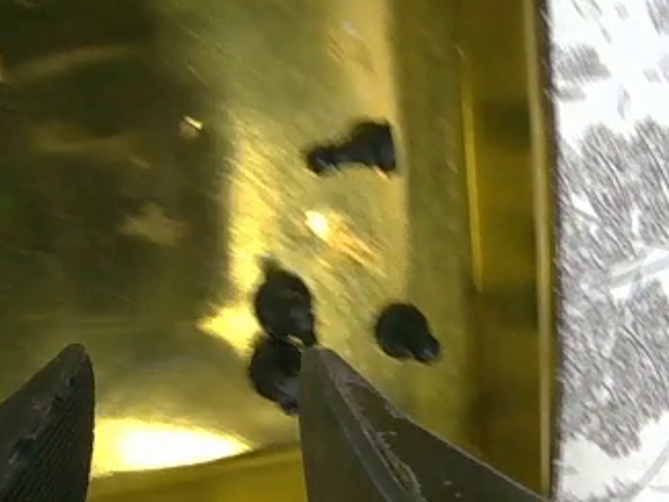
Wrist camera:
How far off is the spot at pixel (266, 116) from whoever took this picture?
That's 24.7 centimetres.
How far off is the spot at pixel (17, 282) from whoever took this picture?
That's 23.4 centimetres.
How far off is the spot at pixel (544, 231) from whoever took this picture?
That's 22.6 centimetres.
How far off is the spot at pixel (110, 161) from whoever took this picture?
That's 23.6 centimetres.
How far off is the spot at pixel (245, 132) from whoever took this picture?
That's 24.6 centimetres.
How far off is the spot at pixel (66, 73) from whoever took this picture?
That's 22.9 centimetres.
